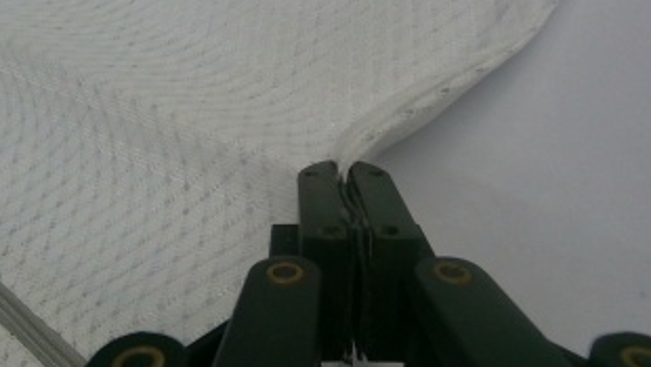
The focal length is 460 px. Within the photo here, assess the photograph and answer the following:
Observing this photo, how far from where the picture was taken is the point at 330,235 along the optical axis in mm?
78

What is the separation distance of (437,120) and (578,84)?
0.150ft

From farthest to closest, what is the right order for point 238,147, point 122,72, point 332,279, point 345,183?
point 122,72, point 238,147, point 345,183, point 332,279

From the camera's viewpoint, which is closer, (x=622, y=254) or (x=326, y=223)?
(x=326, y=223)

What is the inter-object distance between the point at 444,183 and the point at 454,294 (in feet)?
0.226

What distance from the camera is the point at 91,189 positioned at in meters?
0.138

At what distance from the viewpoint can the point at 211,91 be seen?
0.154 meters

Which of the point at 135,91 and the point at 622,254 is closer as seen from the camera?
the point at 622,254

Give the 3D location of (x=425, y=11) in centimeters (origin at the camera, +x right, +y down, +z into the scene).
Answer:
(3.4, -5.9, 15.6)

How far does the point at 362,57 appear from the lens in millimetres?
148

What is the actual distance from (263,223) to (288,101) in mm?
44

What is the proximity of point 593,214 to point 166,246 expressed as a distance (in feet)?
0.377

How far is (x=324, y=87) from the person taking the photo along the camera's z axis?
0.146 m

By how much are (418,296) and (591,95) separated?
0.101 m

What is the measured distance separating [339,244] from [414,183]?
60 millimetres

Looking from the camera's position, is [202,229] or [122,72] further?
[122,72]

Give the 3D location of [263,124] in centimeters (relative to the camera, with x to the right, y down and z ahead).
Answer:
(-1.9, -1.8, 13.9)

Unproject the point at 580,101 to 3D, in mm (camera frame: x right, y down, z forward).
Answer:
(74, -24, 135)

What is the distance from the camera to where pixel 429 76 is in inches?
5.21

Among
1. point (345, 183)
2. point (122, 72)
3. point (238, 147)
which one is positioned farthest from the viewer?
point (122, 72)

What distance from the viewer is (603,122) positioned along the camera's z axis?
0.435 ft

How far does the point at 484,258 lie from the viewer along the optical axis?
0.124 m

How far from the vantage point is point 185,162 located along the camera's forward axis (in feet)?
0.447
